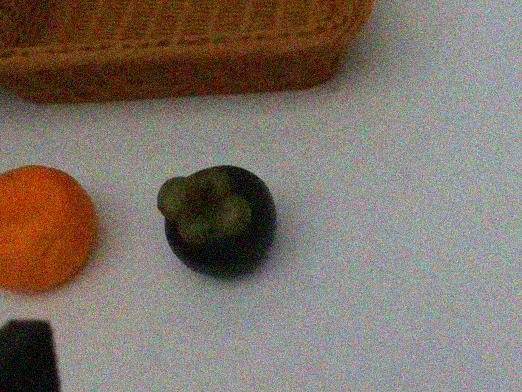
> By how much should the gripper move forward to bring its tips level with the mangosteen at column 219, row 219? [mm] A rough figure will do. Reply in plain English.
276 millimetres from the fingertips.
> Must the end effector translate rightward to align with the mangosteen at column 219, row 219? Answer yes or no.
No.
